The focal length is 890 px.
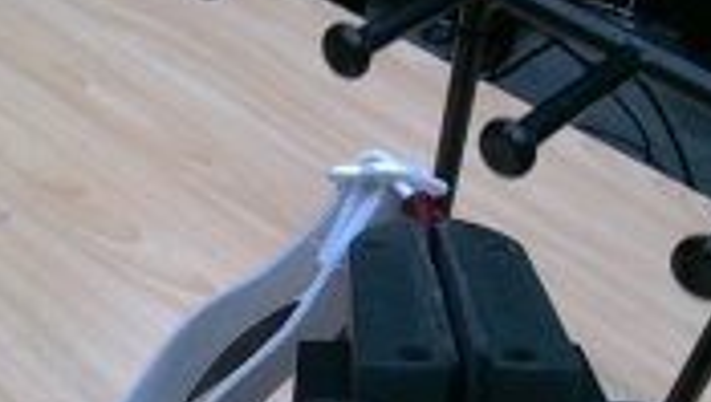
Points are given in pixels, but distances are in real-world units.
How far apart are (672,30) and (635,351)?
5.425 feet

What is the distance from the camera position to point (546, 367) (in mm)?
79

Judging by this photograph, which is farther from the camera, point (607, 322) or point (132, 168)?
point (132, 168)

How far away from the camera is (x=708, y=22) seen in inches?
60.62

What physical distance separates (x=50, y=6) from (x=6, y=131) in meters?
0.13

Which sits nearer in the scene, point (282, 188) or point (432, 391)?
point (432, 391)

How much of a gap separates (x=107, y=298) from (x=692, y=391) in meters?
0.24

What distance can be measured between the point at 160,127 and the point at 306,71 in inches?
4.01

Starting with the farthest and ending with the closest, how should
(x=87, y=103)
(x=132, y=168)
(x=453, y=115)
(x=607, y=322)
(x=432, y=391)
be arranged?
(x=87, y=103) → (x=132, y=168) → (x=607, y=322) → (x=453, y=115) → (x=432, y=391)

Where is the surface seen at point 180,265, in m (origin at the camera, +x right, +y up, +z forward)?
(-0.079, -0.030, 0.398)

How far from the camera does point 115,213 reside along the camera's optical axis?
0.42 m

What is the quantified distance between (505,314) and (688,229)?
396 mm

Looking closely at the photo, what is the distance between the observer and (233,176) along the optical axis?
1.471 feet

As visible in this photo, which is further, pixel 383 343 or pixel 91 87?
pixel 91 87

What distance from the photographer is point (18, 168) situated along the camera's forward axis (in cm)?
43.8

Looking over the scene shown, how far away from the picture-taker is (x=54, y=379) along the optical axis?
1.129 feet

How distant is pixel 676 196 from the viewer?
473mm

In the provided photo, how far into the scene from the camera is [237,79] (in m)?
0.52

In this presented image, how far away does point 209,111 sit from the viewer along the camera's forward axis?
0.49m

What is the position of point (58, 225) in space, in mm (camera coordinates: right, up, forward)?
(-138, -12, 411)

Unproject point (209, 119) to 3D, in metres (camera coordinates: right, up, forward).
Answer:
(-0.079, 0.043, 0.484)

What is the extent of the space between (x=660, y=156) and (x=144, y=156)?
132.2 cm

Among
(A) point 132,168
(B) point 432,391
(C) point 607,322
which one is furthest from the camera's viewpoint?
(A) point 132,168
